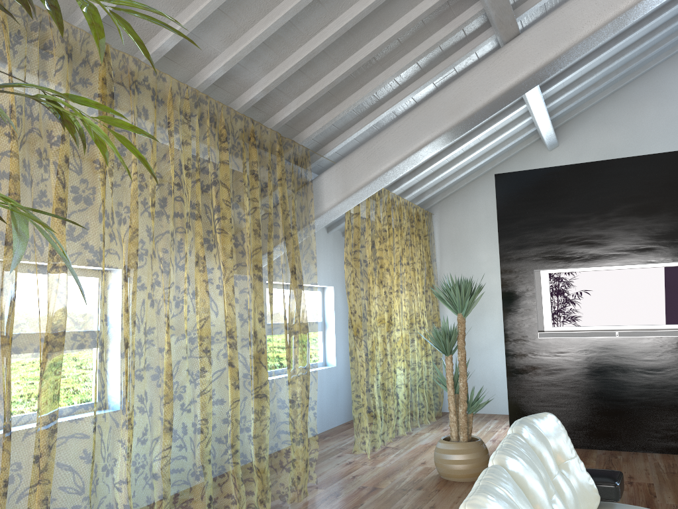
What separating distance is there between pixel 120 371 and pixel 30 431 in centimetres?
114

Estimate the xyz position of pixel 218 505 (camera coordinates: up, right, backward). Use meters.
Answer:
(-3.04, -1.47, -7.13)

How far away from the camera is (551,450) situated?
2.32 m

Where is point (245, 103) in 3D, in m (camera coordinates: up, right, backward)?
(0.99, -0.61, -3.87)

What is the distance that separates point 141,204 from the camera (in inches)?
313

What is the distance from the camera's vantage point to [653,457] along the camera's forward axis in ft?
16.1

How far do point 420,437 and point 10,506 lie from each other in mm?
4509

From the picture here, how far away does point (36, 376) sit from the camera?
6.89m

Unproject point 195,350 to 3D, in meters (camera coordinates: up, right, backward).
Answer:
(-1.27, -1.90, -7.77)

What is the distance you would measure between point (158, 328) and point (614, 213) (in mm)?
5447

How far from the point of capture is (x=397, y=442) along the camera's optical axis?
228 inches

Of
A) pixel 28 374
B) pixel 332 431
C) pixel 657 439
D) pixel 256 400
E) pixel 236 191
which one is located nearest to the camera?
pixel 657 439

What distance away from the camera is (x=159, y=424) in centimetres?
640

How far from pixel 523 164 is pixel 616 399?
10.6 feet

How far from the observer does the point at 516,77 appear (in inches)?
166

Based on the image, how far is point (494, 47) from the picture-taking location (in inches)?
190

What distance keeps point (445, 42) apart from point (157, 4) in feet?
7.54

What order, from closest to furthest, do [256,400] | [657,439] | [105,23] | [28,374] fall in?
[105,23] < [657,439] < [28,374] < [256,400]

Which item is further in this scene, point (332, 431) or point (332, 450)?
point (332, 431)

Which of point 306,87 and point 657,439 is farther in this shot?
point 657,439

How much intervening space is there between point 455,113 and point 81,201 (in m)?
5.27

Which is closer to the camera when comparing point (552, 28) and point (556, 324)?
point (552, 28)

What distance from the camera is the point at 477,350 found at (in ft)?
24.3
